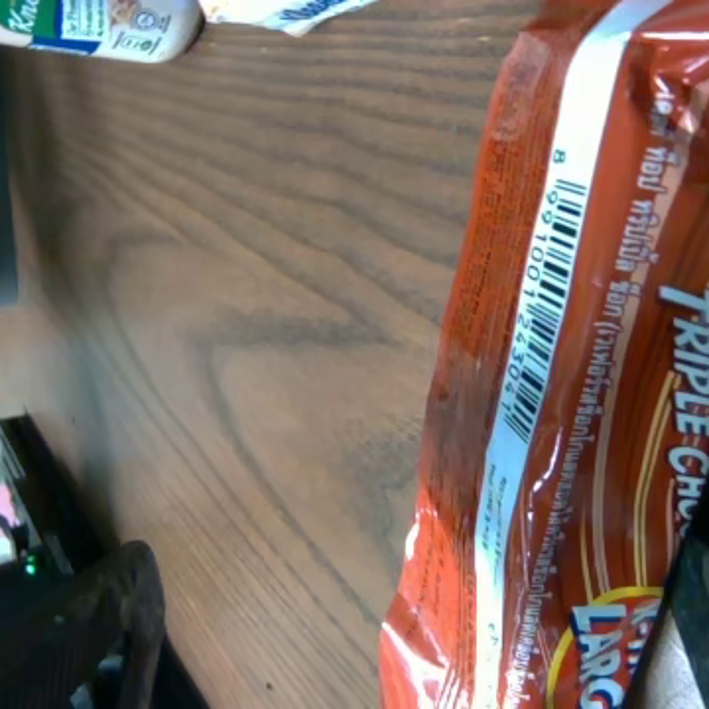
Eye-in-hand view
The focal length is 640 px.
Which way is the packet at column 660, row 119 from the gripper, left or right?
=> right
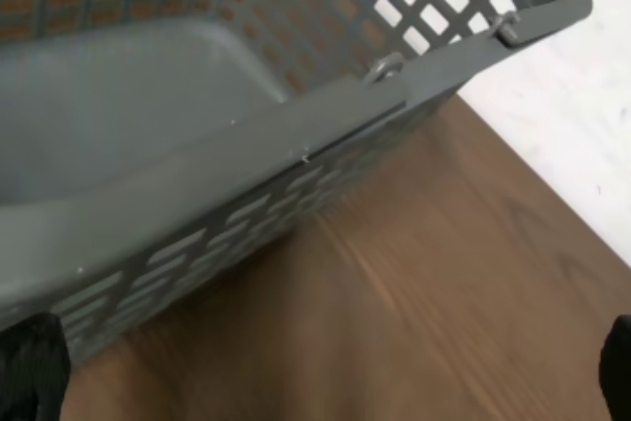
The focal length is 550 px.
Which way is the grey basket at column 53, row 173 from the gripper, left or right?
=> left
